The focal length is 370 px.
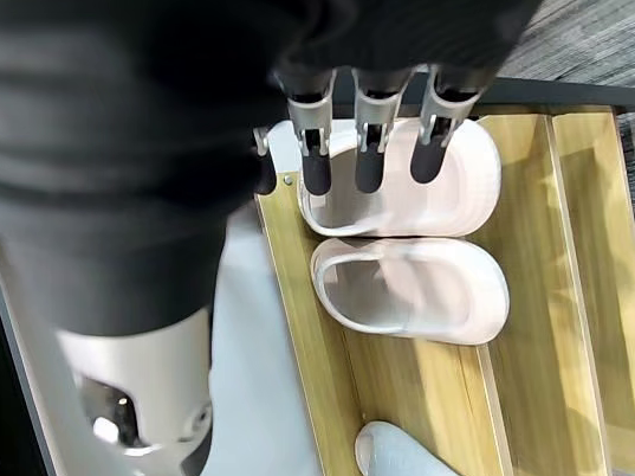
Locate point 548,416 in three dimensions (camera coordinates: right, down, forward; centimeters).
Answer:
(27.0, 20.9, 44.0)

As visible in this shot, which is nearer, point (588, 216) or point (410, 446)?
point (410, 446)

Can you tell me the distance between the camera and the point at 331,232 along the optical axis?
1.111 feet

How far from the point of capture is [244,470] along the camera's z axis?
16.15 inches

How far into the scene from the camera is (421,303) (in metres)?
0.29

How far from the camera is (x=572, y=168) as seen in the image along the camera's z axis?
1.727ft

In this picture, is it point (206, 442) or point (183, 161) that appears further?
point (206, 442)

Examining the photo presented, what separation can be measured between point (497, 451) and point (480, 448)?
0.044 ft

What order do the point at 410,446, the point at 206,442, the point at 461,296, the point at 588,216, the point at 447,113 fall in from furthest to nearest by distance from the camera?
the point at 588,216 > the point at 410,446 > the point at 461,296 > the point at 447,113 > the point at 206,442

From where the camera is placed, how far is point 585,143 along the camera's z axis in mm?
517

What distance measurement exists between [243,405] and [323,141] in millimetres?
363

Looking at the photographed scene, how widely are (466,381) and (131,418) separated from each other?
1.045 feet

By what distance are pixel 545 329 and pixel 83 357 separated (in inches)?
19.23

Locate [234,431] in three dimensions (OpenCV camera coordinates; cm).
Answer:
(-9.5, 22.2, 40.9)

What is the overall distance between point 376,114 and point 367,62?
73mm

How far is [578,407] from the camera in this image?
41.6 centimetres

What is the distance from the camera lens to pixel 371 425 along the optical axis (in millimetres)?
417

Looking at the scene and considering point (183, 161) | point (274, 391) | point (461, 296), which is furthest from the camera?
point (274, 391)

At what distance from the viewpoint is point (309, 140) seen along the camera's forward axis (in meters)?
0.15

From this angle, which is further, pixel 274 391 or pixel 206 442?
pixel 274 391

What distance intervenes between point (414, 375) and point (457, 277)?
144 mm

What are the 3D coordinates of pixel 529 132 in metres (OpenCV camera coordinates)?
(0.225, -0.112, 0.422)

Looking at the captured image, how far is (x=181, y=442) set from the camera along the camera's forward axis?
6.4cm
